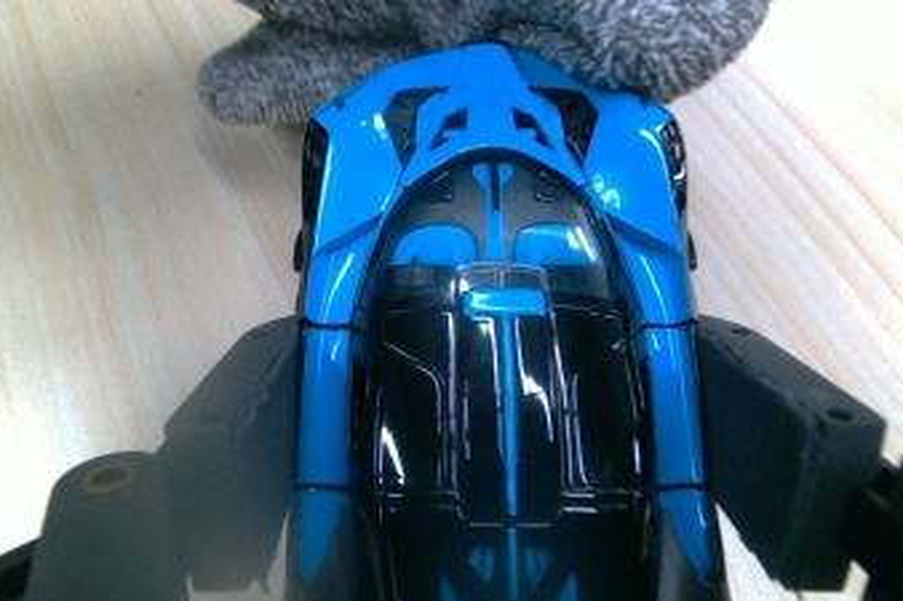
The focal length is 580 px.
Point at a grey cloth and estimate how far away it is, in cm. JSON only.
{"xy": [647, 46], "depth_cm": 9.1}
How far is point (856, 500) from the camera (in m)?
0.06
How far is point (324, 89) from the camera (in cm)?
14.0
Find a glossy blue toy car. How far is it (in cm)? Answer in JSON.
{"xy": [500, 508], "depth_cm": 7.8}
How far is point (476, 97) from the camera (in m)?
0.10
